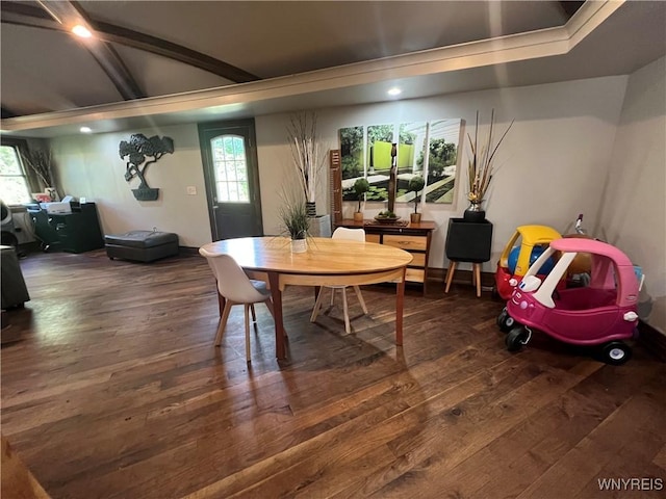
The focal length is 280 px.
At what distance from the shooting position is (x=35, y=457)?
140cm

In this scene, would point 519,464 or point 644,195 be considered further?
point 644,195

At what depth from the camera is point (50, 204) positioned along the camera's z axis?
513cm

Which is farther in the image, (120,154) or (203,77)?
(120,154)

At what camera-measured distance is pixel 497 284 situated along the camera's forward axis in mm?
2873

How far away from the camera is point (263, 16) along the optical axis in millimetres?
2314

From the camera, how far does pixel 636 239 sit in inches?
94.7

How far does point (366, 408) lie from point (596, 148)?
3.40 m

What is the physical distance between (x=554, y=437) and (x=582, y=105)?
3.08 meters

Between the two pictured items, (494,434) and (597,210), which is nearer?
(494,434)

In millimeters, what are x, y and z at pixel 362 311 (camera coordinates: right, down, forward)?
(300, 627, 2818)

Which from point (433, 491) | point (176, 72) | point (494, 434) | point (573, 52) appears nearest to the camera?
point (433, 491)

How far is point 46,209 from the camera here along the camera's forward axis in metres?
5.21

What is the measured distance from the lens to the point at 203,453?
1.40 meters

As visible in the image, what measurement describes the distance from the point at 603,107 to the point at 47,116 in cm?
733

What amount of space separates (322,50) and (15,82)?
427 cm

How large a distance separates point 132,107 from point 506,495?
5339 millimetres

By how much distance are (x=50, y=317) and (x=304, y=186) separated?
3111mm

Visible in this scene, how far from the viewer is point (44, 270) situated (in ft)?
14.3

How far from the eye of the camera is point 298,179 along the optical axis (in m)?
4.14

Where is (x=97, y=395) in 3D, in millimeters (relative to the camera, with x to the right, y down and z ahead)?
(-1530, 949, 1807)

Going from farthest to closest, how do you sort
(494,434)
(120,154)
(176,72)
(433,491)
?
(120,154) > (176,72) > (494,434) > (433,491)

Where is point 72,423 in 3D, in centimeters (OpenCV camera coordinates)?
(-150, 100, 160)
